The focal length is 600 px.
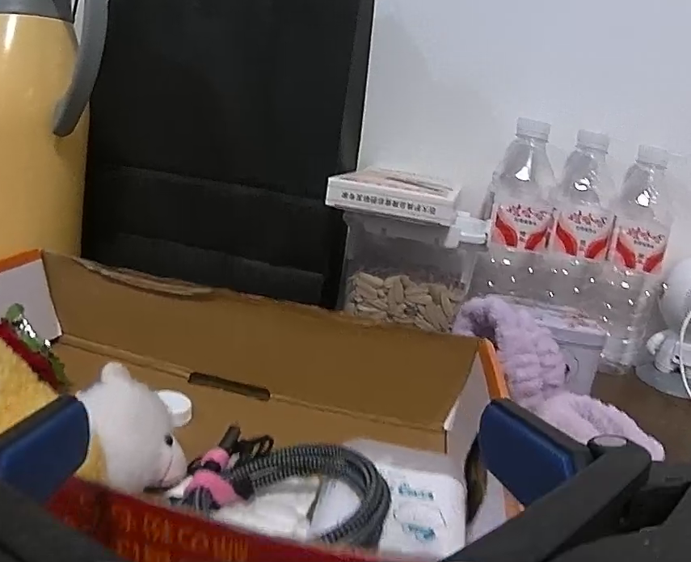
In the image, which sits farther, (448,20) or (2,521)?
(448,20)

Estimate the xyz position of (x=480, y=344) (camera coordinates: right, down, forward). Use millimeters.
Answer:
(84, 39, 366)

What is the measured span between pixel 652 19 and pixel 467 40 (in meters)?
0.199

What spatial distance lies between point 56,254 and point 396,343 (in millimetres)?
249

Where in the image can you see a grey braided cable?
[338,470]

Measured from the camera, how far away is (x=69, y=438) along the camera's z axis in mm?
112

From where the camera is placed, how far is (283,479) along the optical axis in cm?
25.0

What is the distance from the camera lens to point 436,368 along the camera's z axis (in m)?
0.378

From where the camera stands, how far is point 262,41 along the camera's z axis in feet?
1.563

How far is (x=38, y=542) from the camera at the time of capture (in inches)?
2.32

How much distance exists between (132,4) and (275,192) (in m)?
0.230

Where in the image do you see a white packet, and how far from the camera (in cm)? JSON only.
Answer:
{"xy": [415, 502], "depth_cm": 23.5}

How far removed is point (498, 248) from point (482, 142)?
4.34 inches

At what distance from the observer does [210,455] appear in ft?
0.824

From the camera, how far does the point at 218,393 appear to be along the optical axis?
0.393m

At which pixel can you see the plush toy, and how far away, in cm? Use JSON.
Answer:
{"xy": [132, 420], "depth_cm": 25.3}

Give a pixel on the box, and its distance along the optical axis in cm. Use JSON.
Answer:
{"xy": [268, 340], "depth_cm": 39.1}

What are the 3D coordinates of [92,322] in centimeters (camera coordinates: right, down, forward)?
(-18.3, 3.1, 41.0)

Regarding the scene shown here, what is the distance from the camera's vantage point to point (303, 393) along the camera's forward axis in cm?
39.7

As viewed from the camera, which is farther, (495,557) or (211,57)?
(211,57)

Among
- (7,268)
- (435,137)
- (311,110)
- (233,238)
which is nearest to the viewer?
(7,268)
